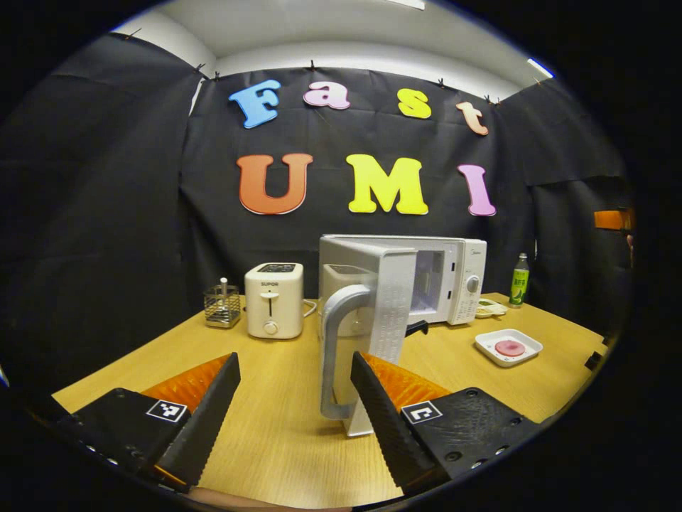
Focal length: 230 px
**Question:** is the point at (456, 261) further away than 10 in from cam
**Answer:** yes

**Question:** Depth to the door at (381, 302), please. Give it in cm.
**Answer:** 15.1 cm

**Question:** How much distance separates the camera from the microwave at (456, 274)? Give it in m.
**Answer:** 0.485 m

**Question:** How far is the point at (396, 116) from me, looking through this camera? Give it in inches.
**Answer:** 33.5 in

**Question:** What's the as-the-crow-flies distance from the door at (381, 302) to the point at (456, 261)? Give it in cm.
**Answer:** 41.4 cm

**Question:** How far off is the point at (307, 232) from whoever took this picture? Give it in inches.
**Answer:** 32.4 in

